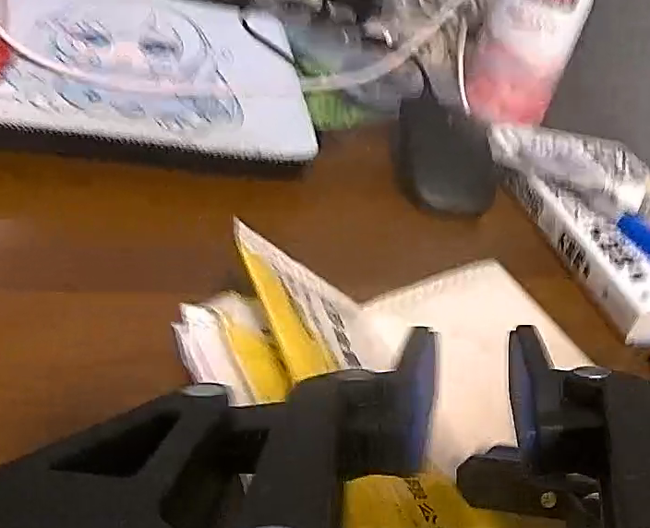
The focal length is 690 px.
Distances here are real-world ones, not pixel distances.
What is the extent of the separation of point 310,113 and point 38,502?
0.328m

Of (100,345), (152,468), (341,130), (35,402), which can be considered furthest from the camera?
(341,130)

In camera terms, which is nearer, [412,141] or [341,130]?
[412,141]

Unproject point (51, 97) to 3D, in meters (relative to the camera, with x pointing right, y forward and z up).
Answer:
(-0.138, 0.313, 0.076)

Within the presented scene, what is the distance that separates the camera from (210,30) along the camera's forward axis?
0.413 m

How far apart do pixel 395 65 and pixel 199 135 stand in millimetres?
195

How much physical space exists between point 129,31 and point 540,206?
0.266 m

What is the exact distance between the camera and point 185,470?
0.080m

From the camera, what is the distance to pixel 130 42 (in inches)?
14.77

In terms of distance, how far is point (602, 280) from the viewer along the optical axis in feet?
1.105

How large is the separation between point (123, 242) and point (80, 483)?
23.2 cm

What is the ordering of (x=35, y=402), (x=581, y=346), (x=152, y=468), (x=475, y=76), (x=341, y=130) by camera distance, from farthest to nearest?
(x=475, y=76), (x=341, y=130), (x=581, y=346), (x=35, y=402), (x=152, y=468)

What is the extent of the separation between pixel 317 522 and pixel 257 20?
42.2 cm

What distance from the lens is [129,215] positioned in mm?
311

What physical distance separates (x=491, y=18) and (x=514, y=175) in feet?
0.458

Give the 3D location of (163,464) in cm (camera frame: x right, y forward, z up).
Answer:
(-2.0, 7.9, -2.4)

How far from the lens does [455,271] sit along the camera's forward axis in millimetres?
341

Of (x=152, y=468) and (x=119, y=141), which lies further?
(x=119, y=141)

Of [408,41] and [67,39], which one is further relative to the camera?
[408,41]

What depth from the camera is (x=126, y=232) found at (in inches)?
11.90

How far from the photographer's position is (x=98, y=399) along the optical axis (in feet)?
0.746

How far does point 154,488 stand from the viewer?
74mm

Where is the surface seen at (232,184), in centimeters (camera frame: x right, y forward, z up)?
(-4.9, 35.5, 4.0)
